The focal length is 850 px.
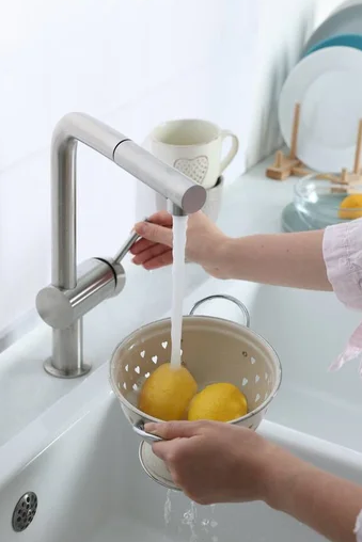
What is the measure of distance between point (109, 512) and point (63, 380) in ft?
0.55

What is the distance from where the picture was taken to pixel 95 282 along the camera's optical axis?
3.05 feet

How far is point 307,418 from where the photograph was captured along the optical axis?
3.98 feet

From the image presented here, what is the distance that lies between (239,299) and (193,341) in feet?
1.28

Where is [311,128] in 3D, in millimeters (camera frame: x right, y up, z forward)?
(239, 261, 1558)

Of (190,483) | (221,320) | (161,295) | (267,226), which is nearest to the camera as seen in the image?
(190,483)

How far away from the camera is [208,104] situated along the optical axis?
53.1 inches

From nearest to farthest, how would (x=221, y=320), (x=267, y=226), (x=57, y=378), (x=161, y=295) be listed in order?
(x=221, y=320), (x=57, y=378), (x=161, y=295), (x=267, y=226)

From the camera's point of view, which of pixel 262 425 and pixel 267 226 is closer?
pixel 262 425

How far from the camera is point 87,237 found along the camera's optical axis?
1.13 m

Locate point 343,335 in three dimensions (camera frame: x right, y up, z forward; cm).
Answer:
(24, -10, 127)

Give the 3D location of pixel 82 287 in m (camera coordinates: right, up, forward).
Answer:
(-0.11, -0.02, 0.92)

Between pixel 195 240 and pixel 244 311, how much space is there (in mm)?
100

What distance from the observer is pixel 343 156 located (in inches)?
60.5

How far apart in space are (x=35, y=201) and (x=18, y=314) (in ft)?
0.47

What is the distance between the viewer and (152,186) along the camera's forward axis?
2.43 ft

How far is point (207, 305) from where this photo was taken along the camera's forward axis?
1125 mm

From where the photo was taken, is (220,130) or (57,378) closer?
(57,378)

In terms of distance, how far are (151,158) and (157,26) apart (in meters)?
0.46

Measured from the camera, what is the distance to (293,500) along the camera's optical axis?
2.17 feet

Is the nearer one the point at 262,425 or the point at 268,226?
the point at 262,425

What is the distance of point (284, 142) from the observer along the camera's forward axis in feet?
5.55

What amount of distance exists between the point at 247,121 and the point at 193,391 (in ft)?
2.66
